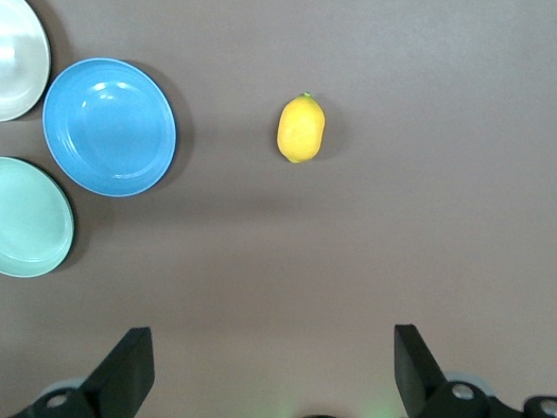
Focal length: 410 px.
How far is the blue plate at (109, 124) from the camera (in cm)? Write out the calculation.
Physical span ≈ 20.0 cm
Opposite edges: (109, 58), (109, 195)
Span in the image = 195 - 58 = 137 px
Depth = focal length × physical span / span in the image = 410 × 20.0 / 137 = 59.9 cm
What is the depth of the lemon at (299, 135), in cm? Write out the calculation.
Physical span ≈ 9.2 cm
Opposite edges: (294, 163), (307, 94)
Span in the image = √((307 - 294)² + (163 - 94)²) = 70 px
Depth = focal length × physical span / span in the image = 410 × 9.2 / 70 = 53.9 cm
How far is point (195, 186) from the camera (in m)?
0.62
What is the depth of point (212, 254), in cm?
64.9
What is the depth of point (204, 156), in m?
0.61
